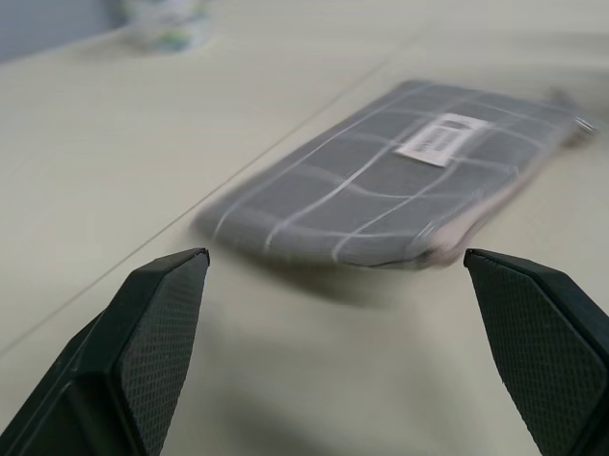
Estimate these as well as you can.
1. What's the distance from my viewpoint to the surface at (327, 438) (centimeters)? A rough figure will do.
11 centimeters
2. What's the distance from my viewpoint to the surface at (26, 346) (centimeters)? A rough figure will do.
14 centimeters
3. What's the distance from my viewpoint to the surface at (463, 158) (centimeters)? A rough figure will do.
20 centimeters
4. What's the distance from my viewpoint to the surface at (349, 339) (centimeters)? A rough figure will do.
13 centimeters
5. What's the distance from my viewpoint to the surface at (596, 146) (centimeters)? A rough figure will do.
21 centimeters
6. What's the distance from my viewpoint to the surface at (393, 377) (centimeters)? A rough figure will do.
12 centimeters
